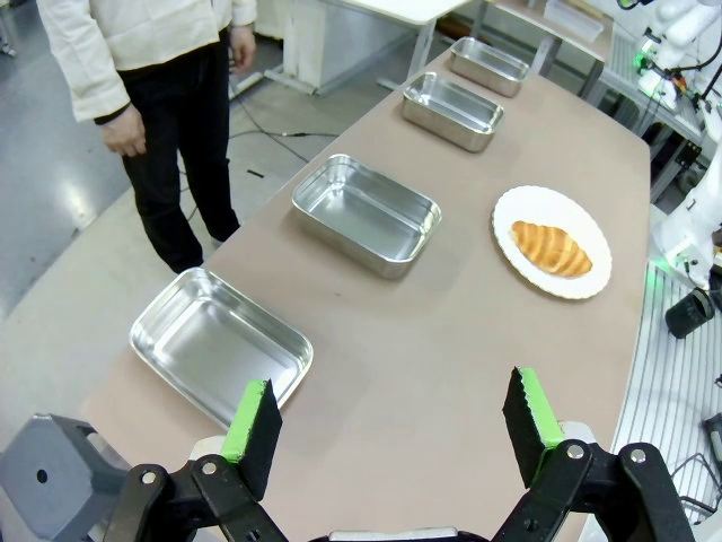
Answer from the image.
the depth at point column 290, row 490? (in metres) Leave out the unit.
=> 0.39
Compute the depth of point column 42, row 344 in camera coordinates. (in metres) Leave out the unit.
=> 1.26
What's the camera's distance to point column 97, row 200? (in metres) Leave out the unit.
=> 1.63
